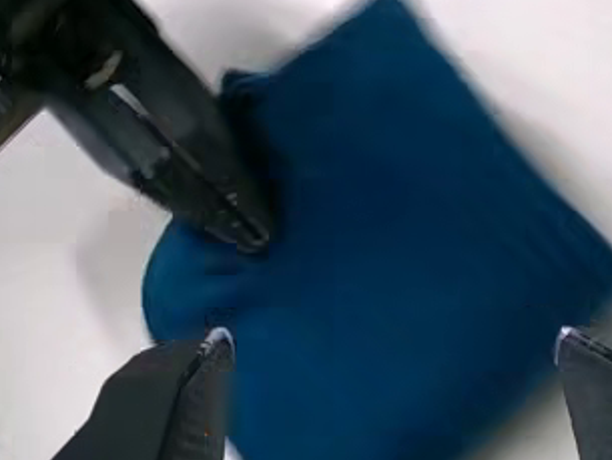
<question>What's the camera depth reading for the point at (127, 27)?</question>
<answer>19.0 centimeters</answer>
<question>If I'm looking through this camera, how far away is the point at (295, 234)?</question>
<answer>17.8 centimeters</answer>
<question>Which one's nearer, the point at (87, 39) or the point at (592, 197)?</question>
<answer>The point at (592, 197)</answer>
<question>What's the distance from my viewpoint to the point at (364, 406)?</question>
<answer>14.7 centimeters</answer>
